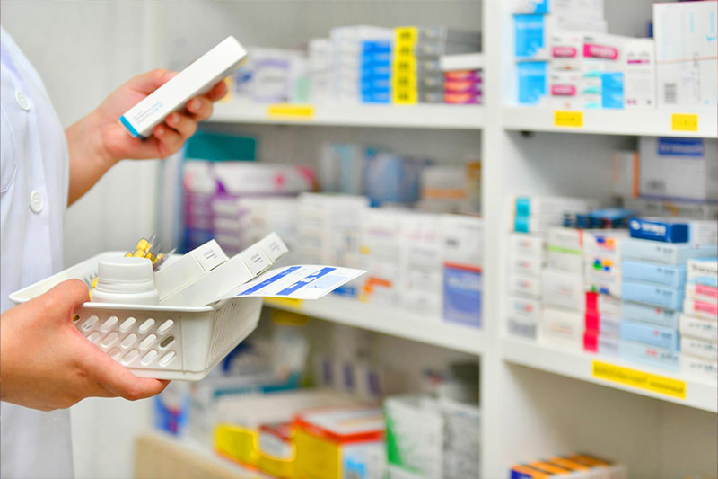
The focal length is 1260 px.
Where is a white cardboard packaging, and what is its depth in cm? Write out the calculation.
Position in the image: (184, 87)
Edges: (126, 129), (241, 45)
Apparent size = √((241 - 126)² + (129 - 45)²) = 142 px
Real size ≈ 15.4 cm
Depth = focal length × real size / apparent size = 1260 × 15.4 / 142 = 136.6 cm
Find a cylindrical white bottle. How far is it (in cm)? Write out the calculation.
Position in the image: (126, 282)
Edges: (97, 279), (153, 284)
Apparent size = √((153 - 97)² + (284 - 279)²) = 56 px
Real size ≈ 5.3 cm
Depth = focal length × real size / apparent size = 1260 × 5.3 / 56 = 119.2 cm
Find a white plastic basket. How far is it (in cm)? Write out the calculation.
Position in the image: (157, 329)
Edges: (10, 297), (236, 345)
Apparent size = √((236 - 10)² + (345 - 297)²) = 231 px
Real size ≈ 22.0 cm
Depth = focal length × real size / apparent size = 1260 × 22.0 / 231 = 120.0 cm
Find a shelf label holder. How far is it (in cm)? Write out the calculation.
Position in the image: (639, 379)
Edges: (591, 368), (685, 391)
Apparent size = √((685 - 591)² + (391 - 368)²) = 97 px
Real size ≈ 12.0 cm
Depth = focal length × real size / apparent size = 1260 × 12.0 / 97 = 155.9 cm
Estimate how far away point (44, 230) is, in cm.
138.0
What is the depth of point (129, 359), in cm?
119.4
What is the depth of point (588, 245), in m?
1.651
